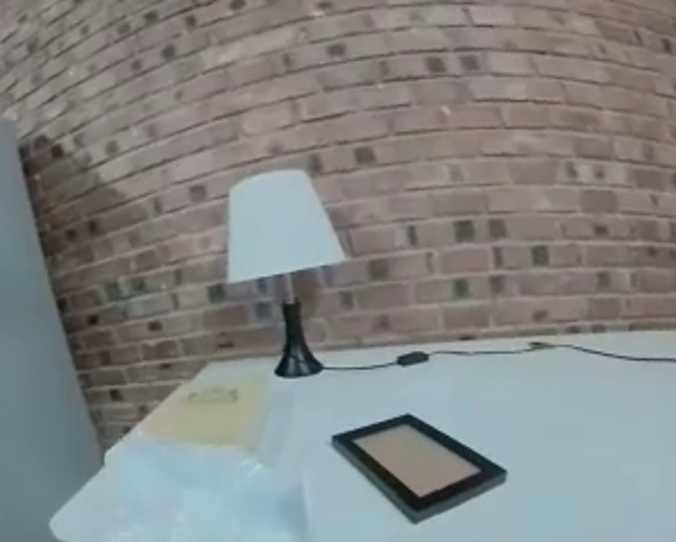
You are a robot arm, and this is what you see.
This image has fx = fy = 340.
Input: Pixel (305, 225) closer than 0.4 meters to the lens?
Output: No
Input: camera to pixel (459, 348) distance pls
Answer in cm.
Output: 76.1
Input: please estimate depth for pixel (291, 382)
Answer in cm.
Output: 60.7
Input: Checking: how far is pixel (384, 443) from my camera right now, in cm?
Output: 37.0
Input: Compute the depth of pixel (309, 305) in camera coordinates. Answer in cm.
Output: 79.2
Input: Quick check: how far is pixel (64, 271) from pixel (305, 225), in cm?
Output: 65.7
